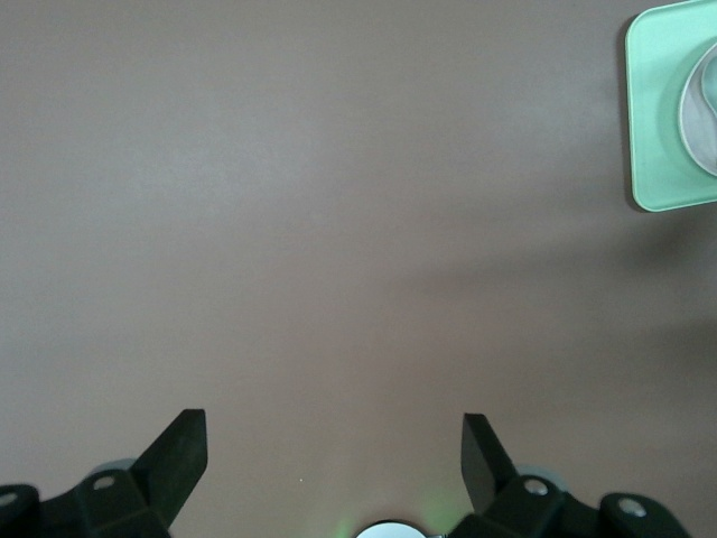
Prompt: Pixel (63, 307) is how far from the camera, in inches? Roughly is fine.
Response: I'd say 26 inches.

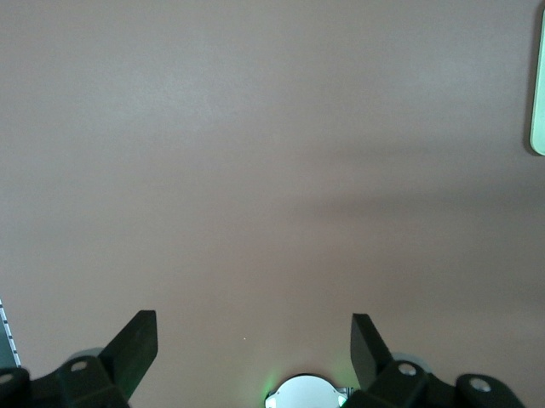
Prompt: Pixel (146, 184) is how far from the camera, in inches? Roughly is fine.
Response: I'd say 25 inches.

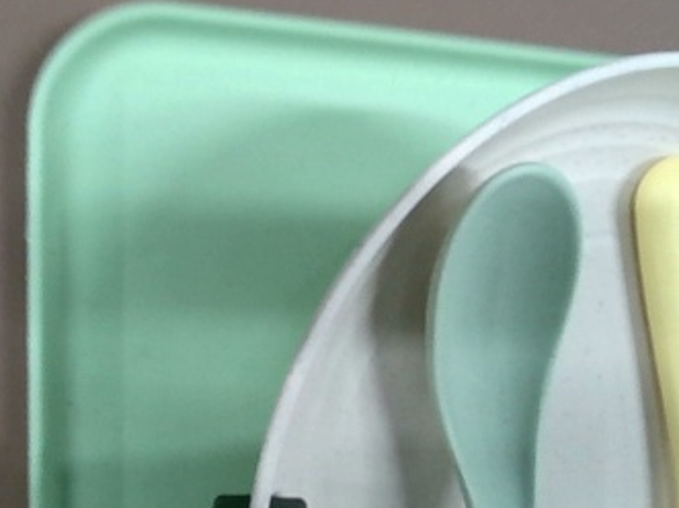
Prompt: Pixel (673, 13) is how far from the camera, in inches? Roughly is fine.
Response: I'd say 11 inches.

